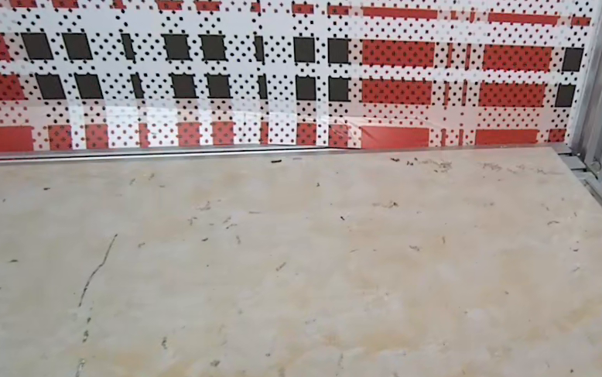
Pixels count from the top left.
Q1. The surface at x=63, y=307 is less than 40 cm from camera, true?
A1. Yes

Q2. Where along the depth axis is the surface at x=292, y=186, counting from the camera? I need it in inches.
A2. Approximately 16.9 in

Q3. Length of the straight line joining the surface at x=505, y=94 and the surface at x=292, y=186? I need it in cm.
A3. Approximately 23.7 cm

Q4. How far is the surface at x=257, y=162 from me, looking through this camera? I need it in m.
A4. Approximately 0.466 m

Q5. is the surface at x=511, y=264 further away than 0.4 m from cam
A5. No

